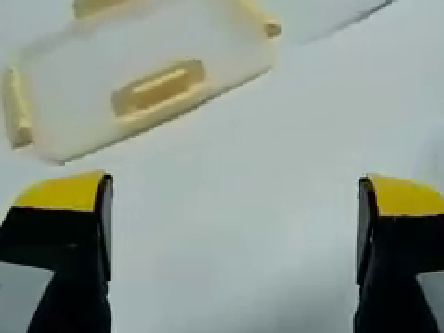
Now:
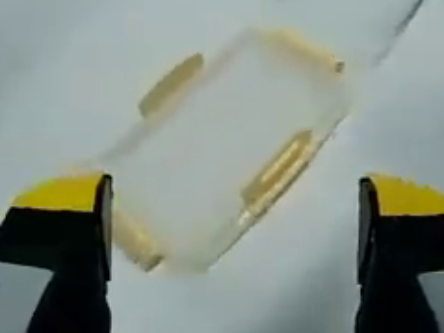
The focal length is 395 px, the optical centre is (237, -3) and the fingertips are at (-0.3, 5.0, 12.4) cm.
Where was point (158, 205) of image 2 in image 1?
[43, 95]
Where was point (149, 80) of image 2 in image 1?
out of view
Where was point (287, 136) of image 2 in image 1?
[175, 61]
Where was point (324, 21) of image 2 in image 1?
out of view
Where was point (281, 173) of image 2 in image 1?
[162, 95]
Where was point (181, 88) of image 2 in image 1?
[119, 5]
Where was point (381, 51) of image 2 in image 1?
[327, 30]
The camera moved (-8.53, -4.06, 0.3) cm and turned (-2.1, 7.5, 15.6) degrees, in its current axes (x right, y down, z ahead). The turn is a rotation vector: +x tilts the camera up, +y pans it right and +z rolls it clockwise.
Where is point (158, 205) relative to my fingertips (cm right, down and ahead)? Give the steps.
Match in image 1: (43, 95)
Lens distortion: large, but it mostly cancels out here
With the camera's turn undone = (43, 95) rotated by (2.1, -7.5, -15.6) degrees = (12, 145)
Parallax in x = 12 − 158 = -146 px
Pixels from centre = 12 − 237 = -225 px
Depth = (focal length × move right − pixels from centre × move ahead) / parallax = (395 × (-8.53) − (-225) × 0.3) / (-146) = (-3369.35 − (-67.5)) / (-146) = -3301.85 / (-146) = 22.6 cm
Right of the camera ≈ -5.1 cm
Down from the camera ≈ 13.4 cm
From the fingertips = (right, down, depth) − fingertips = (-5.1, 13.4, 22.6) − (-0.3, 5.0, 12.4) = (-4.8, 8.4, 10.2) cm
Is that point where the fingertips would close? no
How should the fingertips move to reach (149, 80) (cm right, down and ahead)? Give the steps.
Match in image 1: out of view, so can't triangulate
Estimated depth ≈ 30.5 cm
Right of the camera ≈ -7.0 cm
Down from the camera ≈ 6.7 cm
From the fingertips = (right, down, depth) − fingertips = (-7.0, 6.7, 30.5) − (-0.3, 5.0, 12.4) = (-6.7, 1.7, 18.1) cm
Is that point where the fingertips would close? no
